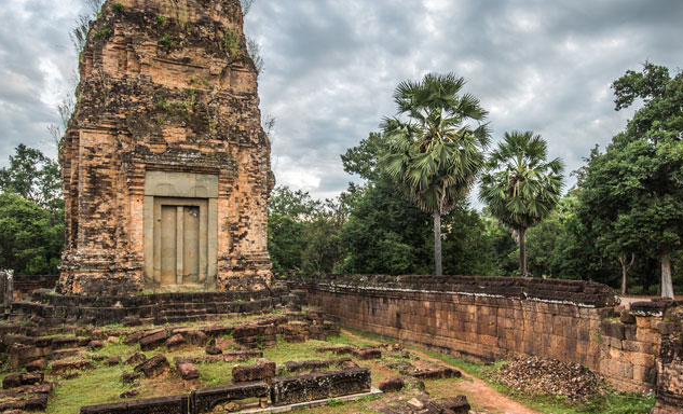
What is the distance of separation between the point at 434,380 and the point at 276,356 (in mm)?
3274

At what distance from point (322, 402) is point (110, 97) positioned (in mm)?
10417

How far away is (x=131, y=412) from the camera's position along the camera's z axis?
6307 millimetres

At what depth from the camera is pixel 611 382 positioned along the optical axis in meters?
8.47

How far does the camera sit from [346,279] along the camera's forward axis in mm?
18612

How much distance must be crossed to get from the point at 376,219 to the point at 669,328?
16.0 meters

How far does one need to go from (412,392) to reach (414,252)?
1483cm

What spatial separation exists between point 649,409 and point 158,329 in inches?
384

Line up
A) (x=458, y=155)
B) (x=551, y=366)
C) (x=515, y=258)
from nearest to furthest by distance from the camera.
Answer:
(x=551, y=366) < (x=458, y=155) < (x=515, y=258)

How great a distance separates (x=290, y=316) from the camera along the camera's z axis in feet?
42.8

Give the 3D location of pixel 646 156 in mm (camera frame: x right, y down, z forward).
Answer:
(12147, -1981, 19003)

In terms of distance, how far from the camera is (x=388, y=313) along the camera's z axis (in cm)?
1590

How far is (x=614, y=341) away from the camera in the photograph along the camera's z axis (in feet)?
27.9

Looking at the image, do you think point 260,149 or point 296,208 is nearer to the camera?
point 260,149

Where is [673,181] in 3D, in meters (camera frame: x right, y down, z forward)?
(13.13, -0.99, 18.82)

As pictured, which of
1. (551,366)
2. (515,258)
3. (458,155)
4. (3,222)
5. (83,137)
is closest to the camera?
(551,366)

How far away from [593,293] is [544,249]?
2443 centimetres

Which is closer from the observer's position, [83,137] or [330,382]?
[330,382]

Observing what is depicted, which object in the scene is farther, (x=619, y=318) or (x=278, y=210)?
(x=278, y=210)

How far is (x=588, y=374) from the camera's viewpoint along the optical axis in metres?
8.84

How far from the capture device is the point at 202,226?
14.5 m

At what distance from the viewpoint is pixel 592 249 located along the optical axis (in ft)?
82.5

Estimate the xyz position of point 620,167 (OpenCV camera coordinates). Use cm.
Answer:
(1145, -160, 1960)
